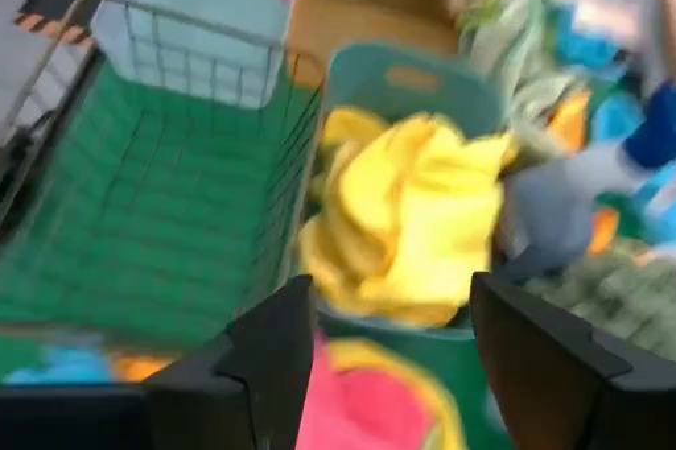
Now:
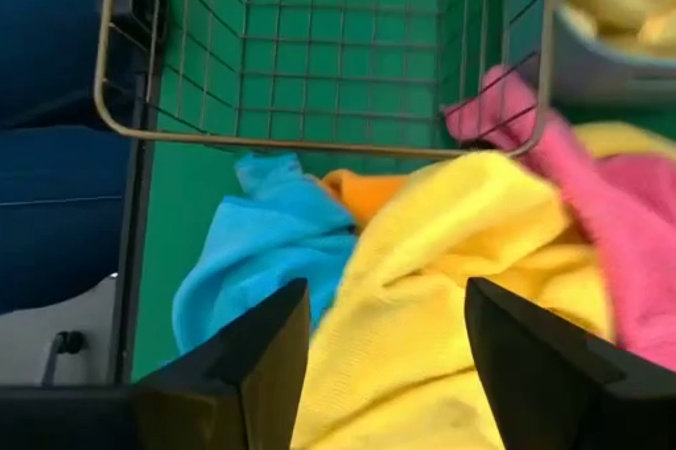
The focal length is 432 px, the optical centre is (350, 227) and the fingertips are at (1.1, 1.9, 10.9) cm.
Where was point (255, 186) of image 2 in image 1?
[51, 362]
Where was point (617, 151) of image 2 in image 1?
[354, 365]
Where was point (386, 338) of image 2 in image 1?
out of view
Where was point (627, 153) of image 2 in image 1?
[362, 367]
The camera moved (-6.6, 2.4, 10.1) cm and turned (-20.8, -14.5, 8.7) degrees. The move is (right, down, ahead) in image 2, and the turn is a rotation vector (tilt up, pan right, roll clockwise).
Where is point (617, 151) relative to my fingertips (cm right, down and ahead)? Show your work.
Same point in image 1: (354, 365)
Lens distortion: small
Corrected for the turn = (354, 365) rotated by (20.8, 14.5, -8.7) degrees = (473, 195)
Disparity in x = 473 - 617 = -144 px
Pixels from centre = 473 - 350 = 123 px
Depth = (focal length * move right - pixels from centre * move ahead) / disparity = (432 * (-6.6) - 123 * 10.1) / (-144) = (-2851.2 - 1242.3) / (-144) = -4093.5 / (-144) = 28.4 cm
Right of the camera: about 17.7 cm
Down from the camera: about -5.1 cm
From the fingertips = (right, down, depth) - fingertips = (17.7, -5.1, 28.4) - (1.1, 1.9, 10.9) = (16.6, -7.0, 17.5) cm
Would the fingertips close on that exact spot? no
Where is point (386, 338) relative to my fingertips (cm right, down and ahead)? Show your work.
Same point in image 1: out of view, so can't triangulate
Depth: about 18.4 cm
Right of the camera = (x - centre x) * depth / focal length = (386 - 350) * 18.4 / 432 = 1.5 cm
Down from the camera = (y - centre y) * depth / focal length = (338 - 227) * 18.4 / 432 = 4.7 cm
From the fingertips = (right, down, depth) - fingertips = (1.5, 4.7, 18.4) - (1.1, 1.9, 10.9) = (0.4, 2.8, 7.5) cm
Would the fingertips close on that exact spot? no
